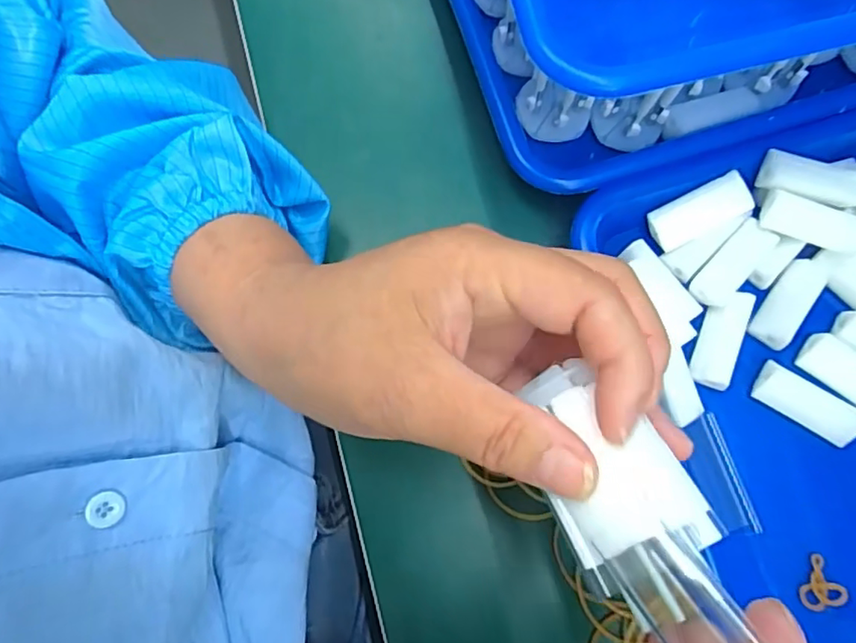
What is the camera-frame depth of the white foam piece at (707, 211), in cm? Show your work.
Edges: (652, 236), (748, 188)
Real span parallel to the image plane ≈ 5.2 cm
Span in pixels = √((748 − 652)² + (236 − 188)²) = 107 px
Focal length ≈ 590 px
Depth = focal length × real span / span in pixels = 590 × 5.2 / 107 = 28.7 cm
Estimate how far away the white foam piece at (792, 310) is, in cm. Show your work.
Edges: (814, 259), (763, 344)
Real span parallel to the image plane ≈ 4.8 cm
Span in pixels = √((814 − 763)² + (344 − 259)²) = 99 px
Depth = focal length × real span / span in pixels = 590 × 4.8 / 99 = 28.6 cm
